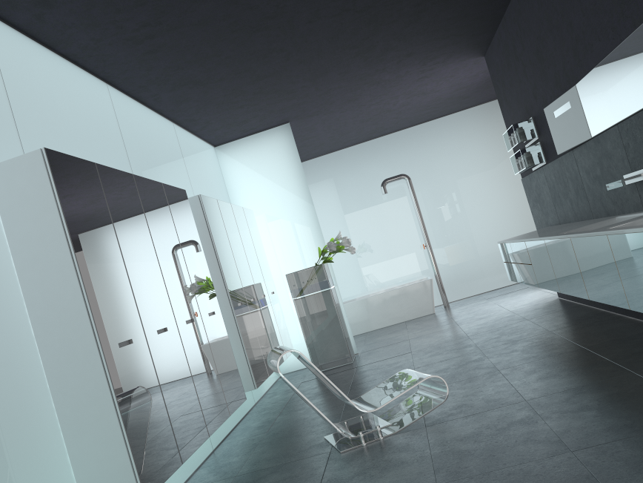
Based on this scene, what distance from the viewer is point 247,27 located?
20.5 ft

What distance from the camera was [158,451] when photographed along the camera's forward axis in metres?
4.21

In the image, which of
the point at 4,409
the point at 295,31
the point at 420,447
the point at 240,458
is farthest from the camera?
the point at 295,31

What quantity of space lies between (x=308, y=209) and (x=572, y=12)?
517 cm

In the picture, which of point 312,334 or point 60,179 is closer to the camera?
point 60,179

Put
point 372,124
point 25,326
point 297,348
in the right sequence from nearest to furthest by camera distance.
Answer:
1. point 25,326
2. point 297,348
3. point 372,124

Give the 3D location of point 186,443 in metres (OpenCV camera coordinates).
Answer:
(-0.98, 1.46, 4.71)

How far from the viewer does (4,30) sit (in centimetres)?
477

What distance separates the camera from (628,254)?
13.9ft

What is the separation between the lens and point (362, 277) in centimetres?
1403

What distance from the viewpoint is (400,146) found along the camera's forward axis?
14.0m

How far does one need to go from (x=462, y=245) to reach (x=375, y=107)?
4039 millimetres

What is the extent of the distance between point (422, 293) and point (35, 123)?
358 inches

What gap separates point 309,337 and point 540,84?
14.9ft

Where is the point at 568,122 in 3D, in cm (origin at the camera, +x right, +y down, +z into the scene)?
(252, -121, 681)

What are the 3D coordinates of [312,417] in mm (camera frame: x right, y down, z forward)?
(-86, 1770, 6577)

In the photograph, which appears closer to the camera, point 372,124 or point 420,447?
point 420,447

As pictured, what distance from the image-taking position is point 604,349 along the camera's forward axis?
585 cm

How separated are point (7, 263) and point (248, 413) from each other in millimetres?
4490

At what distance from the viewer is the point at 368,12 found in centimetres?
682

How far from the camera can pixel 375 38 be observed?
7705mm

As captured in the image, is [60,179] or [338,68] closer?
[60,179]

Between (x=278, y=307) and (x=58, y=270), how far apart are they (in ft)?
19.2
